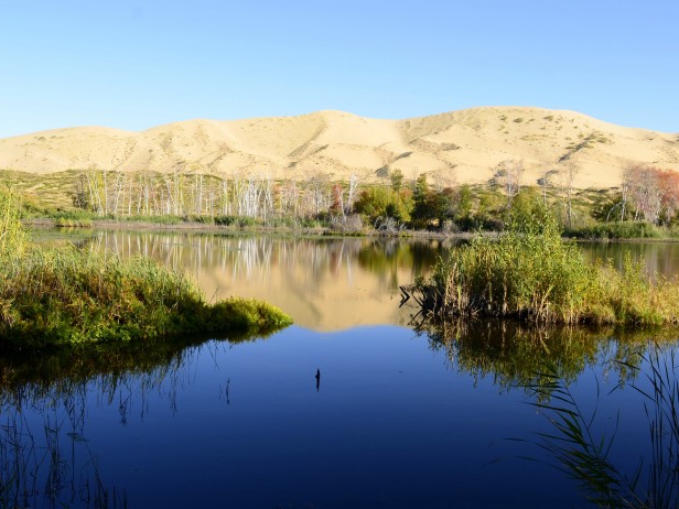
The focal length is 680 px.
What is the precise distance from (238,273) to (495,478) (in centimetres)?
2031

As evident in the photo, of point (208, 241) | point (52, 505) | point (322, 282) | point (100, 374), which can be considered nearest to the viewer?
point (52, 505)

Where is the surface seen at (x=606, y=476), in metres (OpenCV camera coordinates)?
(1.95, 1.62, 5.12)

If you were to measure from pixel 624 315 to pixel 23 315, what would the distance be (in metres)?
13.6

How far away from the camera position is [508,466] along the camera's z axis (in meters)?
7.89

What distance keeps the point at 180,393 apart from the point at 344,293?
13.0 m

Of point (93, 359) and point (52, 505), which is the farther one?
point (93, 359)

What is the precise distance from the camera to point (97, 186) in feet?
233

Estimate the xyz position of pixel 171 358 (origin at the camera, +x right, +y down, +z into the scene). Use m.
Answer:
(-3.04, 1.88, 12.17)

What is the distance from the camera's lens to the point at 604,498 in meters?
5.57

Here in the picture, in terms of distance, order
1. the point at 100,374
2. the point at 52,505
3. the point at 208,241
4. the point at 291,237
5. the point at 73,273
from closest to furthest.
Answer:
the point at 52,505, the point at 100,374, the point at 73,273, the point at 208,241, the point at 291,237

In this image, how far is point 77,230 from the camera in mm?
50145

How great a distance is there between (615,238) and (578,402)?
50.7 metres

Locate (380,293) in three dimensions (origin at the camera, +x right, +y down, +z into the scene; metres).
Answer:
(1.37, 1.31, 22.94)

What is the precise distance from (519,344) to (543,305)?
2.85 meters

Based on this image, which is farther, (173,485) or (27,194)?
(27,194)

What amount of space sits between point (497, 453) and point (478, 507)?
1601 millimetres

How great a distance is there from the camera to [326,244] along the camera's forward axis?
158 ft

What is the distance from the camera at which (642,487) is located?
717cm

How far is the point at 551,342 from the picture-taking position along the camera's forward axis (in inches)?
583

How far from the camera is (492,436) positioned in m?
8.81

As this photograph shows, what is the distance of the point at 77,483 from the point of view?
21.9ft

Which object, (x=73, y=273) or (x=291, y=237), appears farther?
(x=291, y=237)
